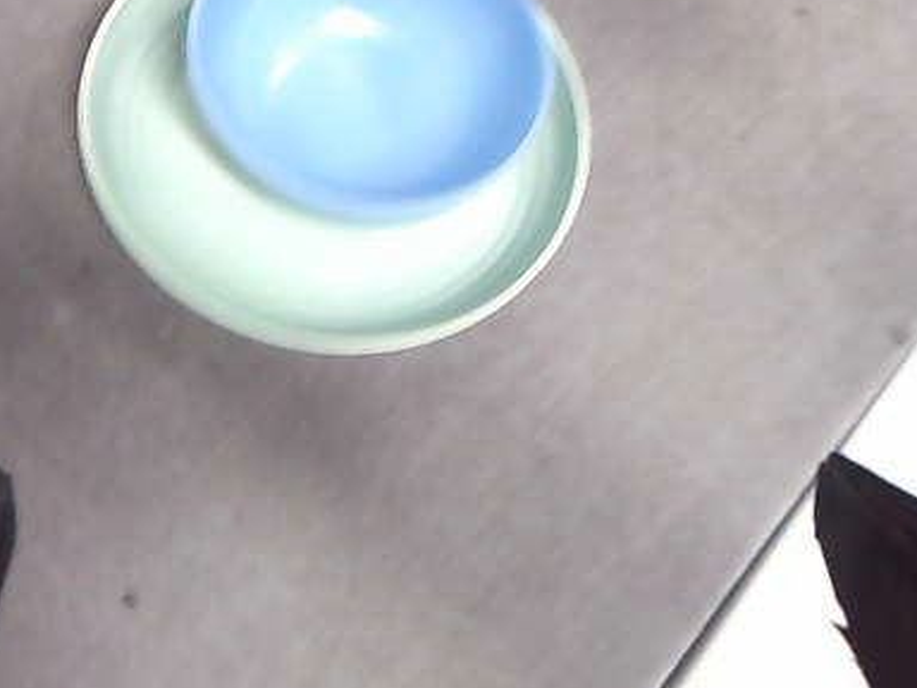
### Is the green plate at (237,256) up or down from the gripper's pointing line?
down

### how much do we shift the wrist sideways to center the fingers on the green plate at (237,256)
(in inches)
2.8 inches to the left

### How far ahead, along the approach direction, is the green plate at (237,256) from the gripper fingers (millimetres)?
278 millimetres

